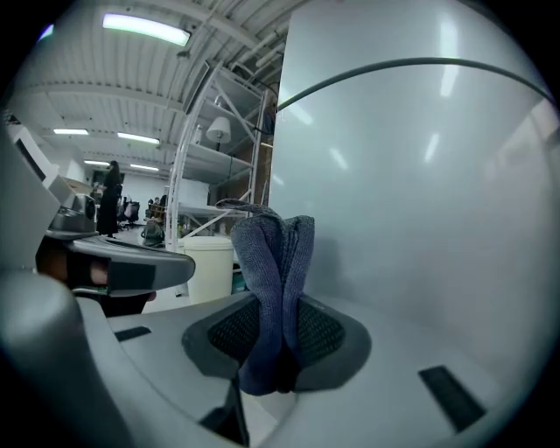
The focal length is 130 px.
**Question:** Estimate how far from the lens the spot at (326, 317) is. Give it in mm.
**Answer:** 65

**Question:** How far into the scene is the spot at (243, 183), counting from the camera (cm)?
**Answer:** 133.1

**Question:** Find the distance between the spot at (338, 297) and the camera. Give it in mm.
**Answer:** 98

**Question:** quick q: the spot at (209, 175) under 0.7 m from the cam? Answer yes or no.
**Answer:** no

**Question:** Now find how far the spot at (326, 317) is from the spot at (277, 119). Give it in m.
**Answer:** 0.228

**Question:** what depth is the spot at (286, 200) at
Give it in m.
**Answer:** 0.143

